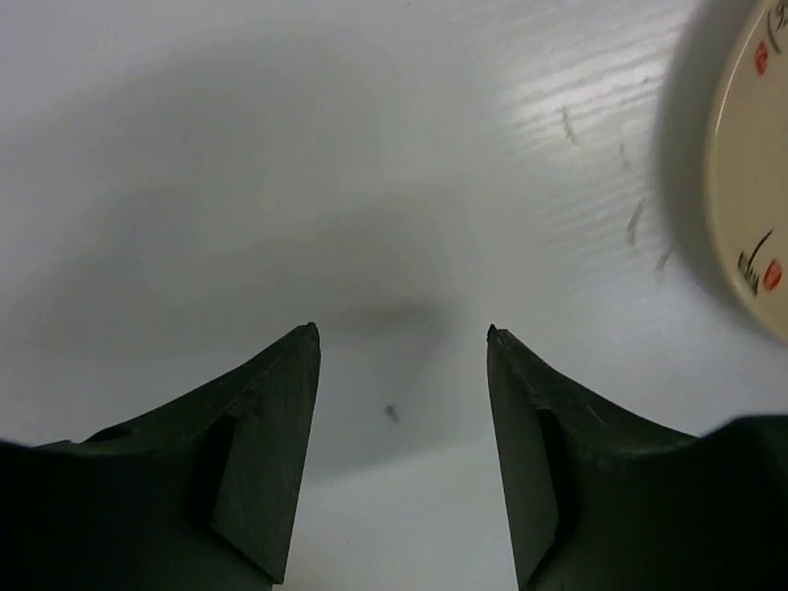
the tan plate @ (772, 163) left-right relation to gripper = right
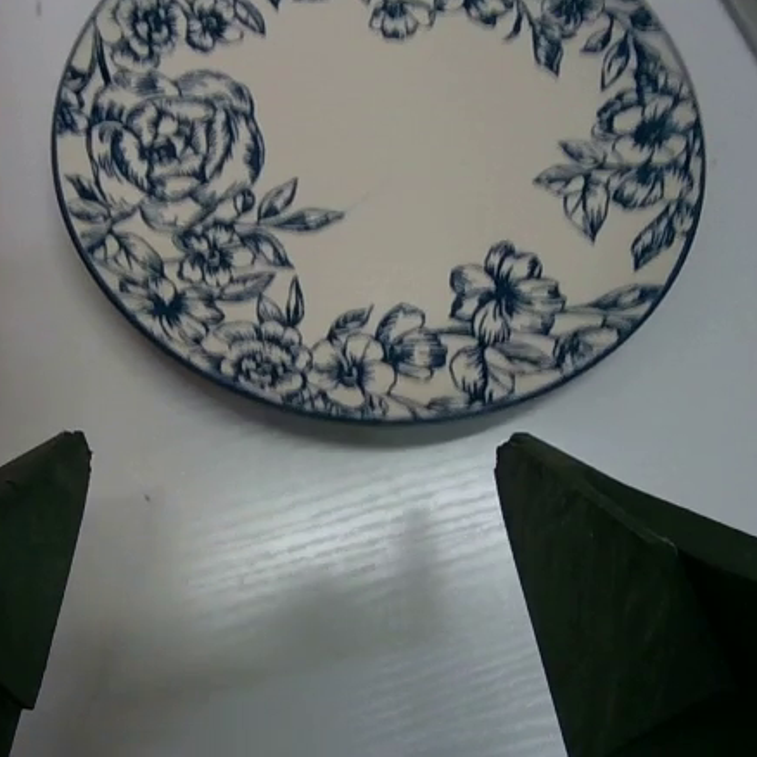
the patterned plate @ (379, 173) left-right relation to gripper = right
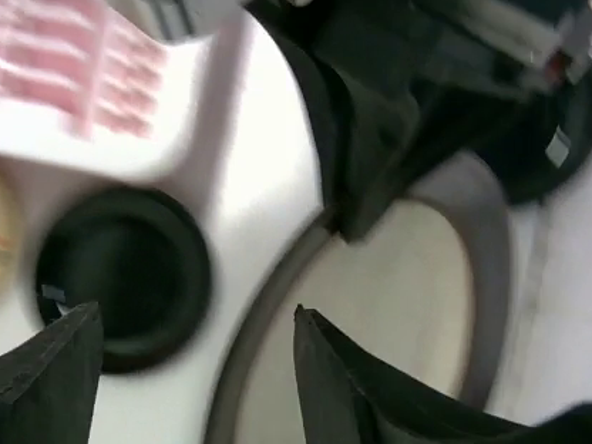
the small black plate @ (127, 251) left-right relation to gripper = left
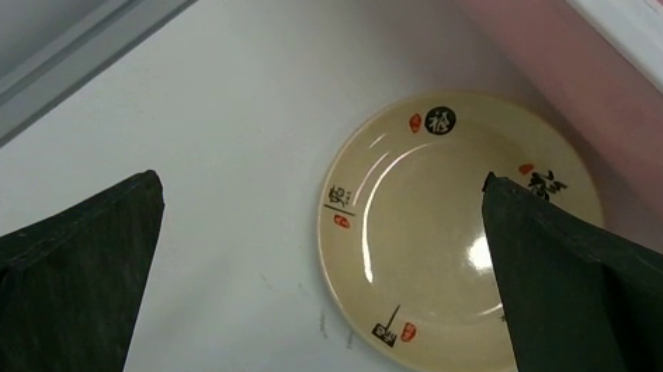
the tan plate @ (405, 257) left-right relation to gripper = right
